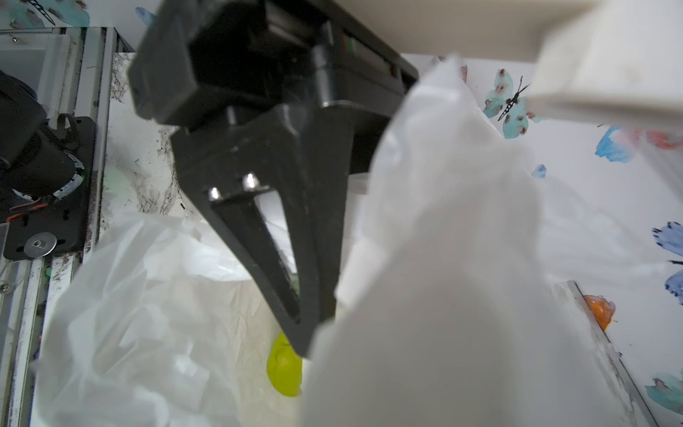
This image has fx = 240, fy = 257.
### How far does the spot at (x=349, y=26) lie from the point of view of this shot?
0.062 m

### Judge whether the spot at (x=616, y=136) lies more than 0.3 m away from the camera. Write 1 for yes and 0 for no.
1

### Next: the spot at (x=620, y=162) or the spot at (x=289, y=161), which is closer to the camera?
the spot at (x=289, y=161)

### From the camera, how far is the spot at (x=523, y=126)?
0.504 m

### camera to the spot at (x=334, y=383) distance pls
0.067 m

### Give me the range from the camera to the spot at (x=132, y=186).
0.349 m

